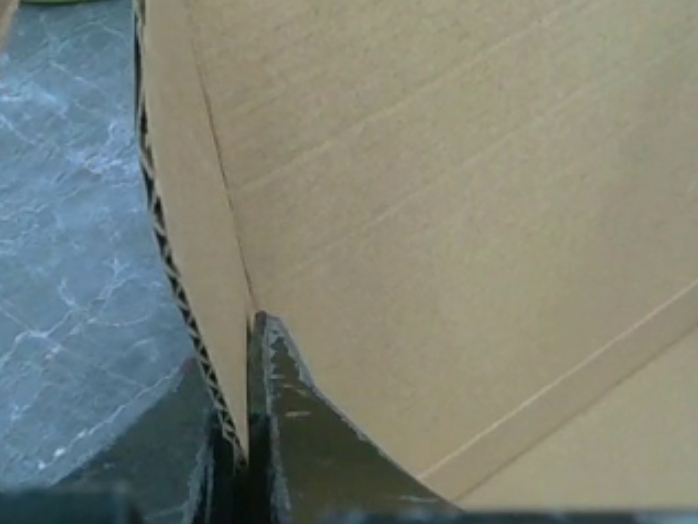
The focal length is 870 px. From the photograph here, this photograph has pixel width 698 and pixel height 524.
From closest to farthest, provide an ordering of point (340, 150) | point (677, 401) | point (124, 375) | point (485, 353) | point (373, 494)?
point (373, 494), point (340, 150), point (485, 353), point (124, 375), point (677, 401)

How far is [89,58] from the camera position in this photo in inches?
14.43

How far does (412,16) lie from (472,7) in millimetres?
15

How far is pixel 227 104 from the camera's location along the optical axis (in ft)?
0.450

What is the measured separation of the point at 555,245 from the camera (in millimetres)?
237

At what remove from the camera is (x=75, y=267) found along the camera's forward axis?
1.048 feet

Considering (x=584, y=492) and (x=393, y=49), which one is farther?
(x=584, y=492)

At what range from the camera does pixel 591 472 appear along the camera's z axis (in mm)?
307

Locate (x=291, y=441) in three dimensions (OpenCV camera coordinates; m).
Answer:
(-0.006, 0.019, 0.091)

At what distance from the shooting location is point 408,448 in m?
0.243

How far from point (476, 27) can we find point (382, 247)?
49 mm

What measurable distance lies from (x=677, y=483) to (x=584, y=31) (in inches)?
7.06

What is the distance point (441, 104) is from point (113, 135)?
0.693ft

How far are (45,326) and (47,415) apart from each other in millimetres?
33

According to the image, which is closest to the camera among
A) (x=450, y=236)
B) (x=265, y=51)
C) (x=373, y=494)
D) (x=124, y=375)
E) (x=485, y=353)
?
(x=373, y=494)

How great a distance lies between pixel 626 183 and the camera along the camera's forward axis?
0.799 feet

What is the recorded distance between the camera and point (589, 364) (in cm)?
29.8

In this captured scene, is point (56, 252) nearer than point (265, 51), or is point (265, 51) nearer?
point (265, 51)

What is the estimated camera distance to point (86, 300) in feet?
1.029

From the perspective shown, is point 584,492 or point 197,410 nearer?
point 197,410

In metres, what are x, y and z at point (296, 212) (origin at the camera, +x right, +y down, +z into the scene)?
(-0.010, -0.009, 0.162)

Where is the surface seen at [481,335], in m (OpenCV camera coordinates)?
(0.035, 0.020, 0.236)

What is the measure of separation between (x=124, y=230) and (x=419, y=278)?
0.165 metres
